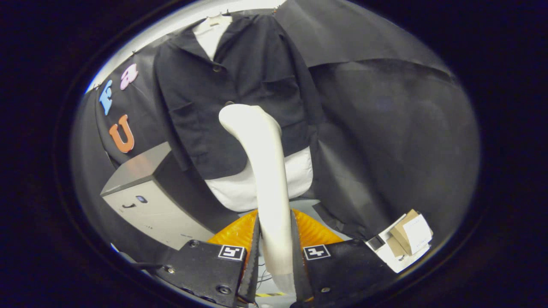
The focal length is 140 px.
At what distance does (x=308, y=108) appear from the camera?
1.215 feet

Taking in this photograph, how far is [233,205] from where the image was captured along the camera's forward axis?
0.403m

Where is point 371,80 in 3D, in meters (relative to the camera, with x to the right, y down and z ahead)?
(0.330, -0.307, 0.319)

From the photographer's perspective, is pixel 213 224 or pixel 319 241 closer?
pixel 319 241

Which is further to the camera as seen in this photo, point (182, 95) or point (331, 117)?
point (331, 117)

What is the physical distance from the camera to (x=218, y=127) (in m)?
0.305

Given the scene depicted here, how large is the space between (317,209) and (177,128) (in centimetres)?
116.8

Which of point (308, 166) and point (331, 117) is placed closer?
point (308, 166)

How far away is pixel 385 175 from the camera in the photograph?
0.488m

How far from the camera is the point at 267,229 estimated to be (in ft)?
0.351

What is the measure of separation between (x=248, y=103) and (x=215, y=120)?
93mm

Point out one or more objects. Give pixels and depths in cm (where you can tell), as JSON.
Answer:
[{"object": "white dress form", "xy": [234, 191], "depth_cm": 37.7}, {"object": "shirt", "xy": [240, 93], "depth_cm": 28.9}, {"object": "grey box-like cabinet", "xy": [145, 200]}, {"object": "steamer", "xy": [267, 171], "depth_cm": 12.8}]

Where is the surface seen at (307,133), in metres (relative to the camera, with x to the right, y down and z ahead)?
(0.082, -0.073, 0.376)

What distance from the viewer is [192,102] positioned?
25.9cm

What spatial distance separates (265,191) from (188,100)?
308 mm

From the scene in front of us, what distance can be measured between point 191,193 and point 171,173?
115 mm

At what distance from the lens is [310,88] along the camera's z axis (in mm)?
349

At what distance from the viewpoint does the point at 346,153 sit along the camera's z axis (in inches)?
27.86
